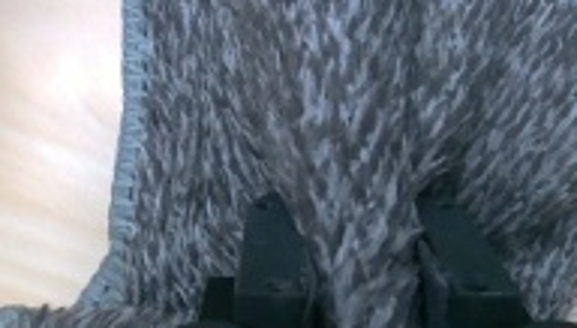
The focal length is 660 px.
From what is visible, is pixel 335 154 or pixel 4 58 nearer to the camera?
pixel 335 154

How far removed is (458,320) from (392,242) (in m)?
0.01

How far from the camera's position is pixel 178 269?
0.348 feet

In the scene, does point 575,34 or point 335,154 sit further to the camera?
point 575,34

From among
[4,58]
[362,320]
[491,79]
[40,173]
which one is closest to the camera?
[362,320]

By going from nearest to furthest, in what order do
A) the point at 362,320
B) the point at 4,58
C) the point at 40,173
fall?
the point at 362,320 → the point at 40,173 → the point at 4,58

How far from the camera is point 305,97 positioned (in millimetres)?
89

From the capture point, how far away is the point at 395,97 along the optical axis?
3.56 inches

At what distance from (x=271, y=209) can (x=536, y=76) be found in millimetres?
50

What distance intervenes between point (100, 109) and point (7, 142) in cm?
2.8

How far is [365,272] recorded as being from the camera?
0.08 m

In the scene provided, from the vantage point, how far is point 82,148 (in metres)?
0.19

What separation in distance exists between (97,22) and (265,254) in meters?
0.15

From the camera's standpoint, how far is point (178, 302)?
4.13 inches

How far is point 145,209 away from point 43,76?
0.358 ft

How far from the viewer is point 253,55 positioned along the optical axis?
97 millimetres

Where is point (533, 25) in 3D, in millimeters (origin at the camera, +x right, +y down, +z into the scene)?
(41, -23, 110)

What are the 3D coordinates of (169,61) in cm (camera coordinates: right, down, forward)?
(-2.1, -1.8, 11.5)

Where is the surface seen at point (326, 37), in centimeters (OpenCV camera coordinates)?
(0.5, -1.7, 9.1)

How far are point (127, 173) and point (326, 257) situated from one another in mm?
47

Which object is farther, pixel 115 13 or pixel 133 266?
pixel 115 13

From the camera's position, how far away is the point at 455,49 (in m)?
0.10

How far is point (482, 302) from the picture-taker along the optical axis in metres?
0.07
